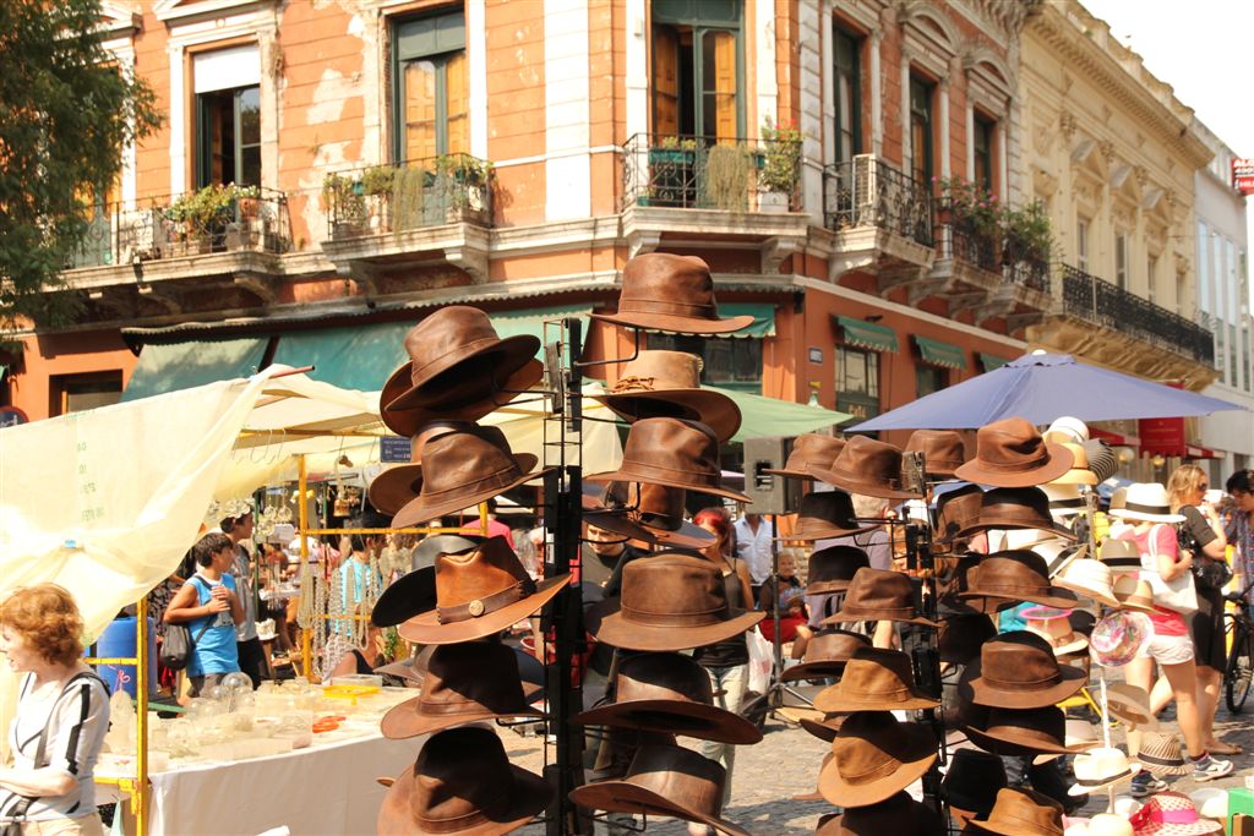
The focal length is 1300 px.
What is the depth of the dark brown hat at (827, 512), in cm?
463.3
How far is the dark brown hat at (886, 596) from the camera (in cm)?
435.9
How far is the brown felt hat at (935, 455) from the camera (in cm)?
510.9
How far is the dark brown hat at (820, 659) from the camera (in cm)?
444.1
